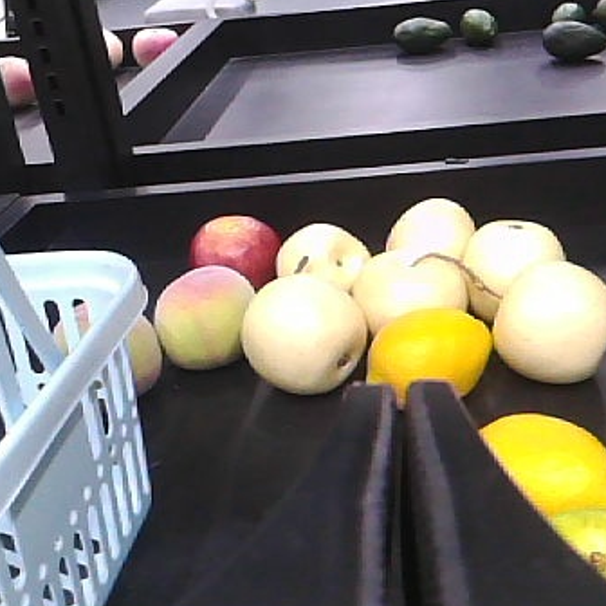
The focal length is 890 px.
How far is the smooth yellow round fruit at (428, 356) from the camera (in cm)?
59.1
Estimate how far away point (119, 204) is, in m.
0.84
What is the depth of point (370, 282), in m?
0.65
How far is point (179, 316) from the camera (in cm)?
64.8
